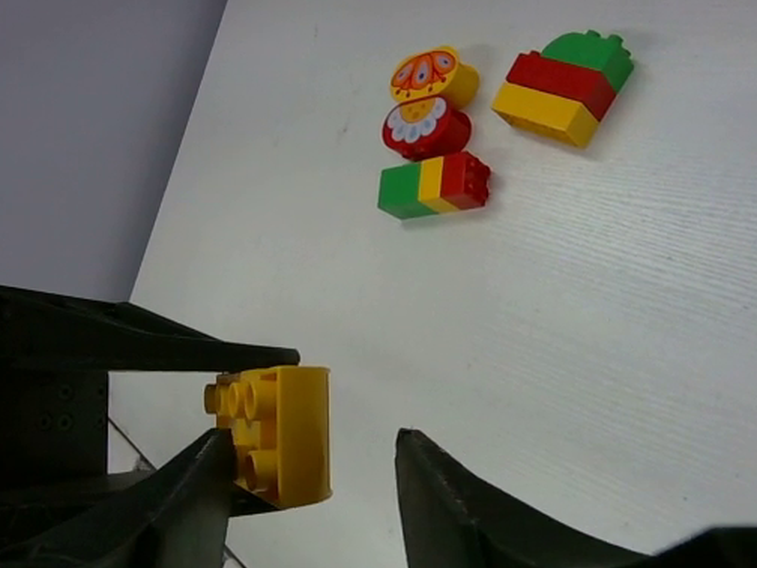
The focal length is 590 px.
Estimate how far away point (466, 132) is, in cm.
44.5
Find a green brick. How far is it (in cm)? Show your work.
Position in the image: (586, 50)
Opposite edges: (561, 36), (631, 70)
Apparent span = sqrt((631 - 561)**2 + (70 - 36)**2) = 78 px
Physical span ~ 4.9 cm
Depth = focal length * physical span / apparent span = 590 * 4.9 / 78 = 37.1 cm
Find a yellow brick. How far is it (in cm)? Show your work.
Position in the image: (547, 114)
Opposite edges: (496, 99), (595, 129)
Apparent span = sqrt((595 - 496)**2 + (129 - 99)**2) = 103 px
Physical span ~ 6.8 cm
Depth = focal length * physical span / apparent span = 590 * 6.8 / 103 = 39.0 cm
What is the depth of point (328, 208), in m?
0.547
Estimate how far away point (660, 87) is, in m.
0.360
